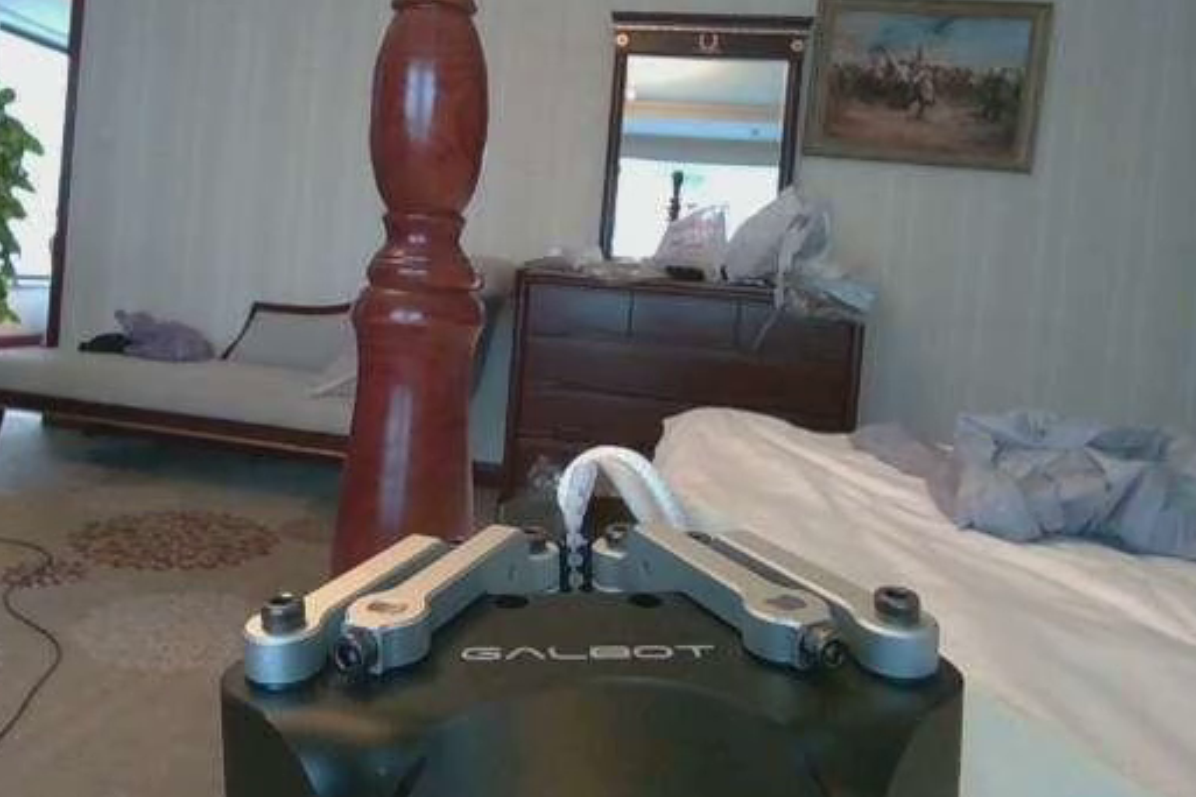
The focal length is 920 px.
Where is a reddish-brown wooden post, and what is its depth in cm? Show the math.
Position in the image: (404, 488)
Edge pixels: (372, 148), (481, 155)
Apparent size = √((481 - 372)² + (155 - 148)²) = 109 px
Actual size ≈ 7.1 cm
Depth = focal length · actual size / apparent size = 920 · 7.1 / 109 = 59.9 cm
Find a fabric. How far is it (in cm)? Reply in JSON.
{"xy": [1103, 658], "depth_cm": 60.5}
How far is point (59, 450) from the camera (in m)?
3.527
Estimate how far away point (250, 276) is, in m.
3.842
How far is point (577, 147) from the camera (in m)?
3.578
